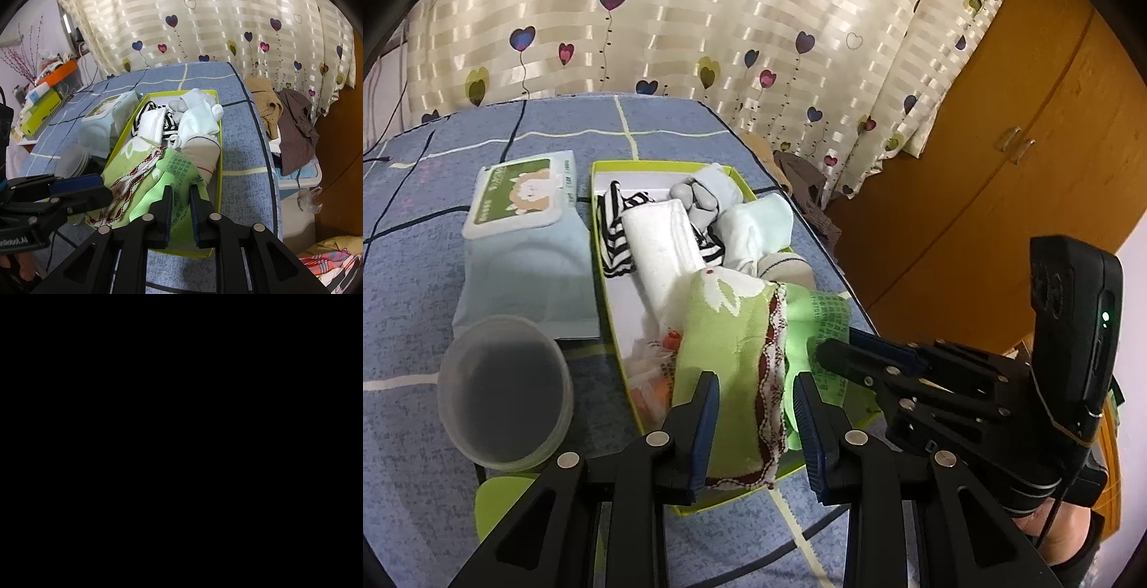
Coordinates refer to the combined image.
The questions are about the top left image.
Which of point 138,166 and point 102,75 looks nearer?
point 138,166

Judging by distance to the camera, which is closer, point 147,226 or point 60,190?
point 147,226

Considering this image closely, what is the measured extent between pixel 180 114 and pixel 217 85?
18.0 centimetres

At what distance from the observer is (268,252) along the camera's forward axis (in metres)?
0.04

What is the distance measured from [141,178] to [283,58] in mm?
778

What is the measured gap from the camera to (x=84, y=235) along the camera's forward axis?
0.14 m

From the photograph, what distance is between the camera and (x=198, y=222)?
7.5 cm

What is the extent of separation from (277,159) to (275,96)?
24.6 cm

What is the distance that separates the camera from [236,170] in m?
0.18

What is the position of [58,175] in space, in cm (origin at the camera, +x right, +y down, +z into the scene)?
(-19.0, 4.2, 15.6)

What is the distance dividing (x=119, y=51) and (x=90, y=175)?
0.64 meters

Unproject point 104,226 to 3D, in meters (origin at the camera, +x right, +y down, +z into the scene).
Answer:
(-0.043, 0.045, 0.063)

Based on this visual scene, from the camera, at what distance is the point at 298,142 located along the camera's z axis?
1.487 feet

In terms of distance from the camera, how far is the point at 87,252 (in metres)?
0.04

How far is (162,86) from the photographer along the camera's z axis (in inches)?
15.36

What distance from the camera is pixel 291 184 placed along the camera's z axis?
459 mm

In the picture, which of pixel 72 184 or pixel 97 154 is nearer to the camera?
pixel 72 184
